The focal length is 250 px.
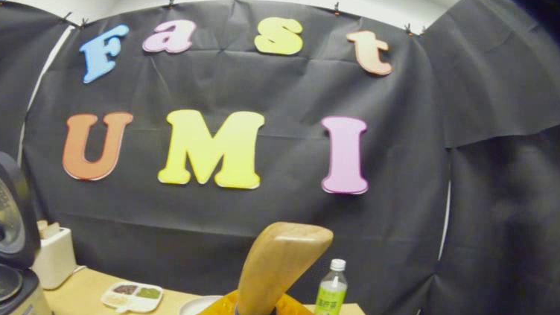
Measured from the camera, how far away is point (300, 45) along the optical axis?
2.936ft

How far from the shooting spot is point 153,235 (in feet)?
2.240

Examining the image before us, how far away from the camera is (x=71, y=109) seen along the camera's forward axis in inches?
27.38

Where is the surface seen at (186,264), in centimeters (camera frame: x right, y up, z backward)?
(-31.0, -40.2, -68.6)

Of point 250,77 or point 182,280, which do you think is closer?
point 182,280

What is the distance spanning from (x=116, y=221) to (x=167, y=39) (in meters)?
0.849

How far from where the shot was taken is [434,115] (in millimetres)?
847

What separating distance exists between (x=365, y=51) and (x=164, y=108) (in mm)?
868

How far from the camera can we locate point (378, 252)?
2.428 feet

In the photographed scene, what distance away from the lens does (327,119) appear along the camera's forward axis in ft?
2.731

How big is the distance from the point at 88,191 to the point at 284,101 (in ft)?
2.638

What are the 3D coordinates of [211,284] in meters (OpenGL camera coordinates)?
(-0.229, -0.488, -0.687)

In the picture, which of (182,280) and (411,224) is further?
(411,224)

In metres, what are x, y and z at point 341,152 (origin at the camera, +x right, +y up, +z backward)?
(0.209, 0.025, -0.804)

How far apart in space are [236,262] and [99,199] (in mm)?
559

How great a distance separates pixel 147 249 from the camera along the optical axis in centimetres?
66.8

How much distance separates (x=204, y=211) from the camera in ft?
2.411

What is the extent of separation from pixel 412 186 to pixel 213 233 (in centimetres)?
73.4

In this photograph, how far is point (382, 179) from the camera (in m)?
0.801

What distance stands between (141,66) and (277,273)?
1012 mm
